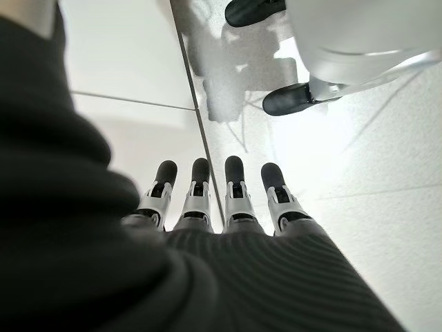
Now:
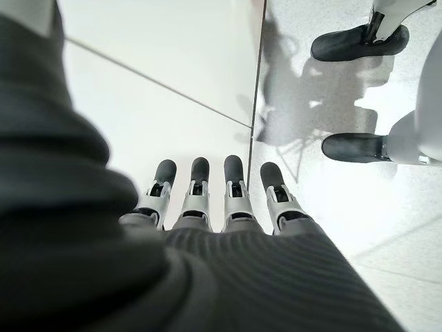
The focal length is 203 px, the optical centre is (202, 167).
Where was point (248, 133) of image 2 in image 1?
[196, 115]
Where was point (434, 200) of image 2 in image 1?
[365, 124]
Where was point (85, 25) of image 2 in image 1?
out of view
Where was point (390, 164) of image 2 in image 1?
[322, 105]
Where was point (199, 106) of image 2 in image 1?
[133, 104]
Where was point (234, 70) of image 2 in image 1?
[158, 58]
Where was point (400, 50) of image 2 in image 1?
out of view
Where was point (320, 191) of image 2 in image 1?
[273, 148]
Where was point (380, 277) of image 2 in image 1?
[340, 202]
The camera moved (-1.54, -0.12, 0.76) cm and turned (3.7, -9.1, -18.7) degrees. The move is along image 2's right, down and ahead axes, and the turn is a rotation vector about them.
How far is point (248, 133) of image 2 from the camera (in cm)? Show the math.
In image 1: (196, 115)
Lens distortion: small
Without the rotation = (196, 115) rotated by (-3.7, 9.1, 18.7) degrees = (243, 134)
Parallax in x = 243 - 248 = -5 px, too small to triangulate
Estimated depth: about 47.0 cm
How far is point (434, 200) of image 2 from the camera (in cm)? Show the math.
In image 1: (365, 124)
Lens distortion: too large to triangulate
Estimated depth: about 39.7 cm
